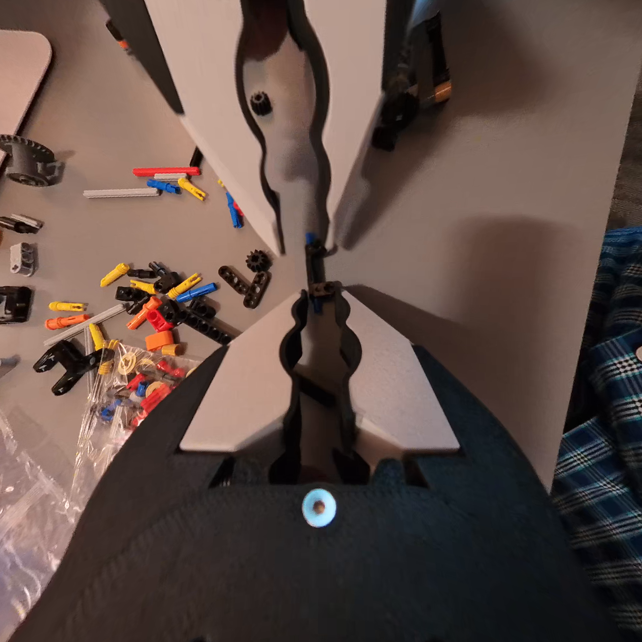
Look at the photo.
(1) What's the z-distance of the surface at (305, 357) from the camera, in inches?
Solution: 5.9 inches
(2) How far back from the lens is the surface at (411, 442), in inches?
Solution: 2.5 inches
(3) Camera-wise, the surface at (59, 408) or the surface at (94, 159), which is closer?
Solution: the surface at (59, 408)
